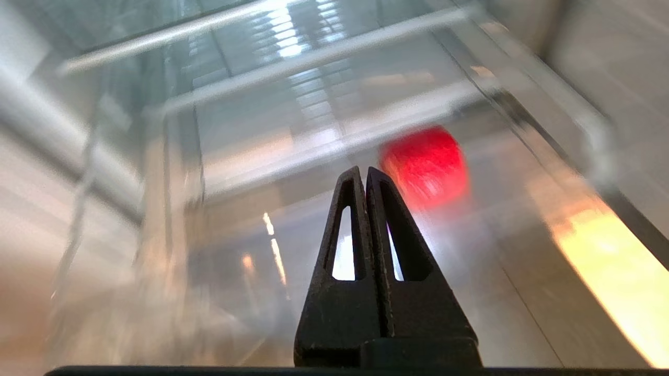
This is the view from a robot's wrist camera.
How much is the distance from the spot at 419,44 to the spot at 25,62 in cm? Estimated: 43.3 cm.
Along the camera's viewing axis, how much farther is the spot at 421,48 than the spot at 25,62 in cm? About 15.7 cm further away.
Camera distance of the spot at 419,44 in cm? The spot at 419,44 sits about 46.7 cm away.
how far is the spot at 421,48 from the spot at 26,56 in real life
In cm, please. approx 43.3 cm
